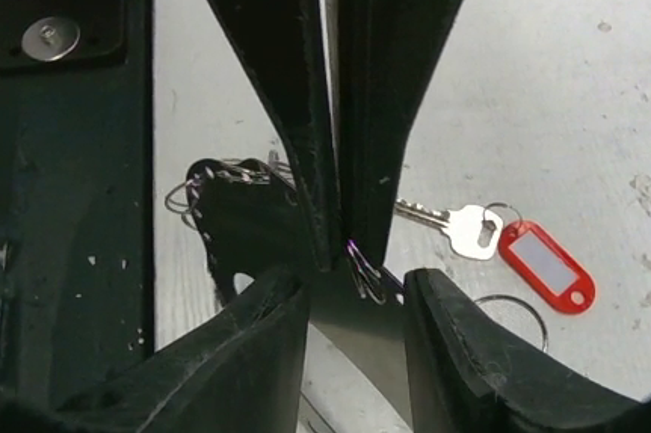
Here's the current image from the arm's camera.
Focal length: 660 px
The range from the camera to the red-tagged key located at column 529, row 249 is 29 centimetres.
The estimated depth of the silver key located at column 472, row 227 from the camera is 30 centimetres.
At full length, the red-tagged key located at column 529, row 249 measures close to 5 centimetres.
